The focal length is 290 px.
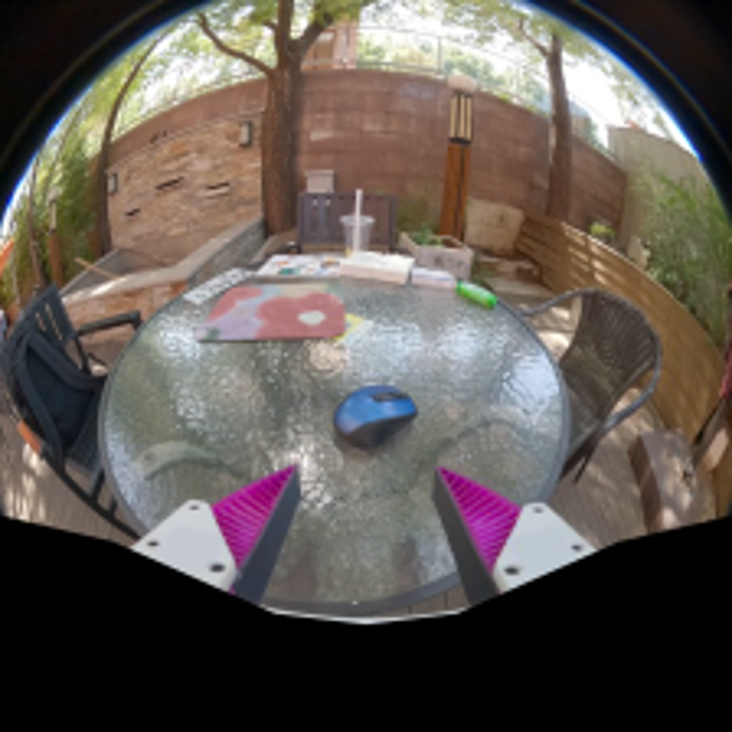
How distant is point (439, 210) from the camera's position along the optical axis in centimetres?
313.0

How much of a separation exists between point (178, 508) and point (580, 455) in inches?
30.25

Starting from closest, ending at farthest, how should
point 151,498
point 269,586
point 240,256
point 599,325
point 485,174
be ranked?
point 269,586 → point 151,498 → point 599,325 → point 240,256 → point 485,174

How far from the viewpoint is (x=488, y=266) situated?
2854 mm

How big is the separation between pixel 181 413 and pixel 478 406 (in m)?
0.371

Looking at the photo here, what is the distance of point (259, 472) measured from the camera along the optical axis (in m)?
0.250

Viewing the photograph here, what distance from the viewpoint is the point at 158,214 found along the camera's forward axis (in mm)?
2537

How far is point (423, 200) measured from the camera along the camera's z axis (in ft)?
10.014

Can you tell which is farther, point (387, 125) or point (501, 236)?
point (501, 236)

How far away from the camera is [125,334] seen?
1623 millimetres

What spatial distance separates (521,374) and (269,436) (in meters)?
0.360

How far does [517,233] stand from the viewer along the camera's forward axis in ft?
10.203

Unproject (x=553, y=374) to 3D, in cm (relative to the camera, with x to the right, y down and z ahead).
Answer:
(30.8, 1.5, 39.6)

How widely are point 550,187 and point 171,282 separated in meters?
3.899

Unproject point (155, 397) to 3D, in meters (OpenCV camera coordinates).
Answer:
(-0.289, 0.044, 0.310)

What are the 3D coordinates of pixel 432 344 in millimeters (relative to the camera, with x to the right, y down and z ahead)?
(103, -32, 437)

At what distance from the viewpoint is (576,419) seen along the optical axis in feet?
2.483

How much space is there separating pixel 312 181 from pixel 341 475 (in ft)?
10.784

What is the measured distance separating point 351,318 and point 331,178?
300.9 cm

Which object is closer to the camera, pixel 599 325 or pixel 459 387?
pixel 459 387

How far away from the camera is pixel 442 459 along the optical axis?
0.902 feet

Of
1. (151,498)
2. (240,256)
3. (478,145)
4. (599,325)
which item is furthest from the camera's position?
(478,145)

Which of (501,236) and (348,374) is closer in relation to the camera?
(348,374)
